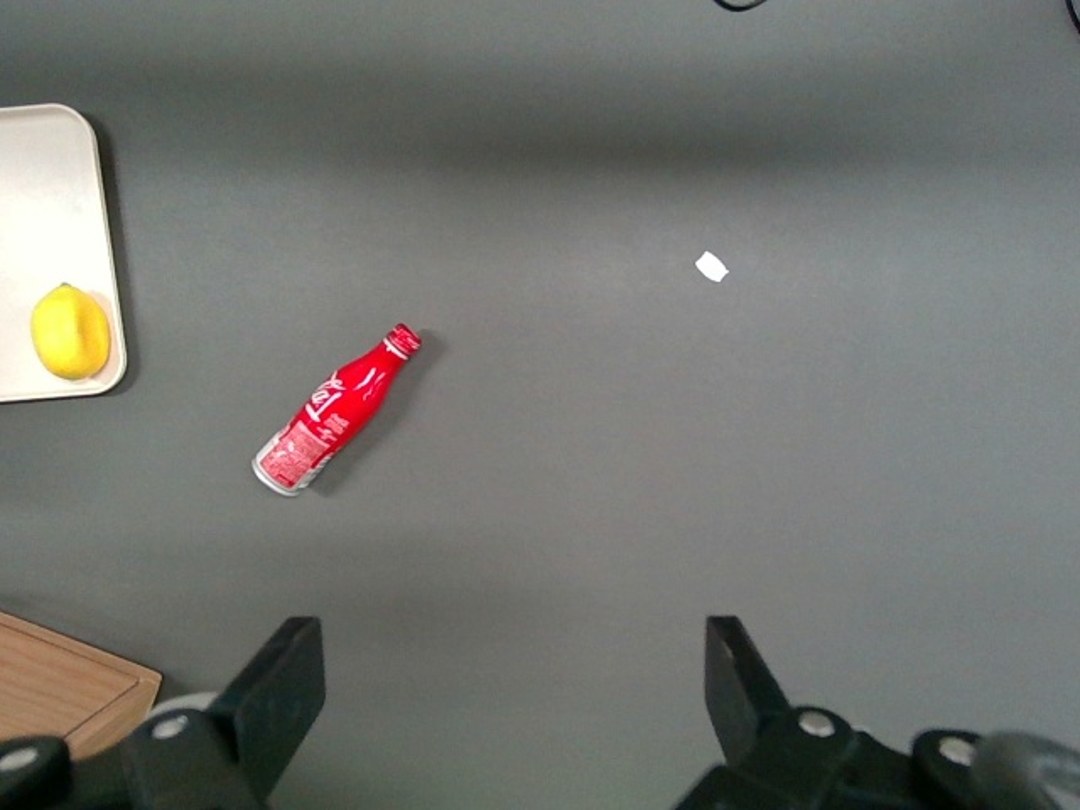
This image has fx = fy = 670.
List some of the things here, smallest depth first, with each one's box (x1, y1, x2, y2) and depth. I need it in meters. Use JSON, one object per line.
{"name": "red coca-cola bottle", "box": [251, 324, 422, 496], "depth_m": 0.544}
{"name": "small white paper piece", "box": [695, 251, 729, 282], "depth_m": 0.579}

